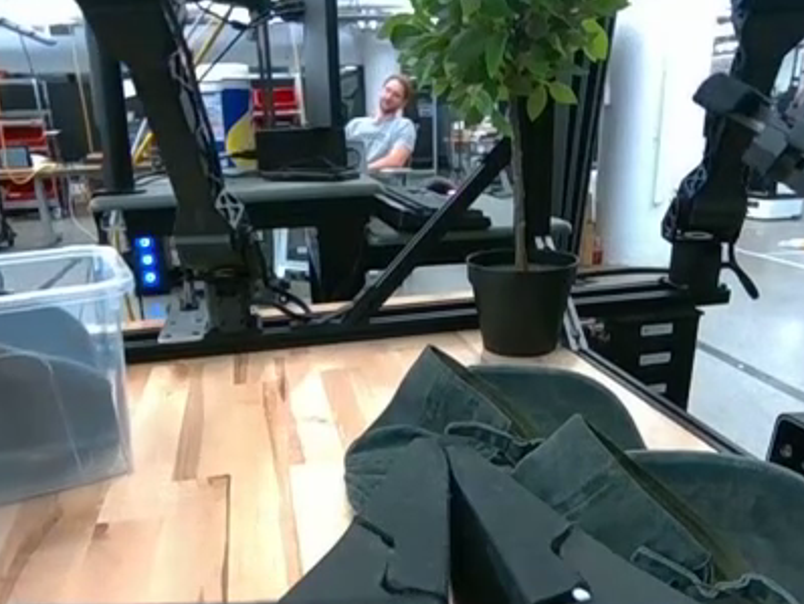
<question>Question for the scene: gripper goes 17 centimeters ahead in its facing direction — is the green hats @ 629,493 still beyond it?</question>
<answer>Yes.</answer>
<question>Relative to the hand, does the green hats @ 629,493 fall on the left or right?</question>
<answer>right</answer>
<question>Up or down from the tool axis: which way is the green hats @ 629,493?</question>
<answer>Down.</answer>
